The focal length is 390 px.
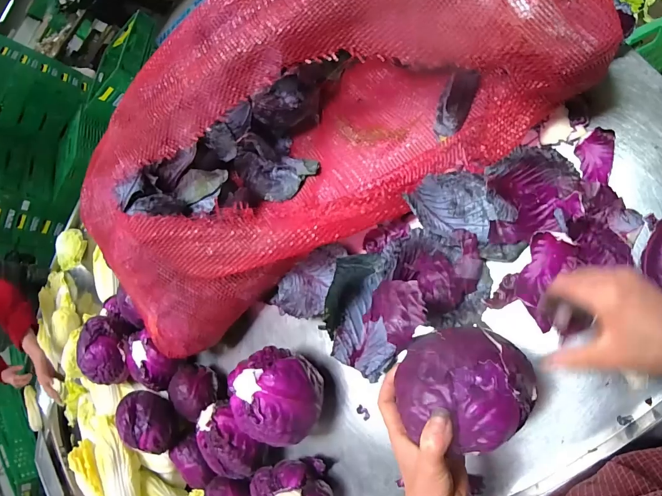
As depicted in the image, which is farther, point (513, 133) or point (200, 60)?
point (200, 60)

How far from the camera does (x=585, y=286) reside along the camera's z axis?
0.727 feet

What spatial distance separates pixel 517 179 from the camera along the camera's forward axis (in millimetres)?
382

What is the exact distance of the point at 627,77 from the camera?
0.348 m

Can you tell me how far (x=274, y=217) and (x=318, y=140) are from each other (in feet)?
0.560

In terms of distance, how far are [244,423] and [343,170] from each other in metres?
0.342

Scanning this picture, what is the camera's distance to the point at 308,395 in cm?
42.3

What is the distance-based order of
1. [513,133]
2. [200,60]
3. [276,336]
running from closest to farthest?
1. [513,133]
2. [200,60]
3. [276,336]

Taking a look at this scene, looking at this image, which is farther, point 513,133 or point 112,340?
point 112,340

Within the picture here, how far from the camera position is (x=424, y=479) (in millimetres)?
244

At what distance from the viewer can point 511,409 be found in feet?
0.781

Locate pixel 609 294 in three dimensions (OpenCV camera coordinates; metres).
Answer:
(0.182, 0.028, 0.205)

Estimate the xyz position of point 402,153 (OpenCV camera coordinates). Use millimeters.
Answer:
(88, -124, 487)

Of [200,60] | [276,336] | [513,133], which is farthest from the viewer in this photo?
[276,336]

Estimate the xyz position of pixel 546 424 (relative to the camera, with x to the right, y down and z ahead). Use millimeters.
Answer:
(223, 191, 334)

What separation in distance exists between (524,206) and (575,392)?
0.213m

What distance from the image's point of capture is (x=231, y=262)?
0.449 metres

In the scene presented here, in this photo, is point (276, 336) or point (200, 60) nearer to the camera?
point (200, 60)

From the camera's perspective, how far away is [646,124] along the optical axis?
1.081 ft

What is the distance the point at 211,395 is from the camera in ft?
1.752

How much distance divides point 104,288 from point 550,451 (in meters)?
0.842

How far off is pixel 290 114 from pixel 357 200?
19.1 centimetres

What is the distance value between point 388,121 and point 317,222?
18.1cm
